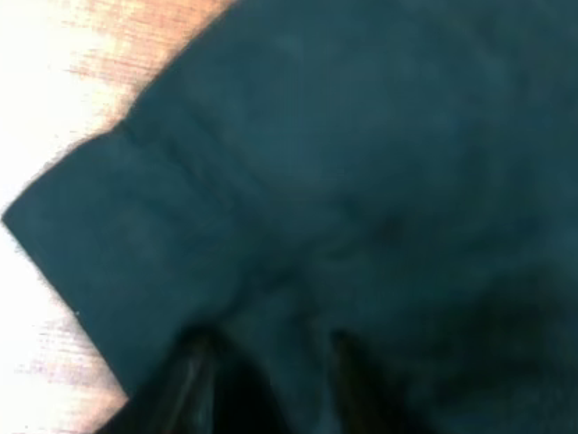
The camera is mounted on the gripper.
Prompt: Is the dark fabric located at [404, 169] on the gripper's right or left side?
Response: Right, as far as I can tell.

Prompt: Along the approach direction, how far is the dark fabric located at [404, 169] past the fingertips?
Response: 4.1 cm from the fingertips.

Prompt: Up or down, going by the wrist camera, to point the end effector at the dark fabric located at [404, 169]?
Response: The answer is up.

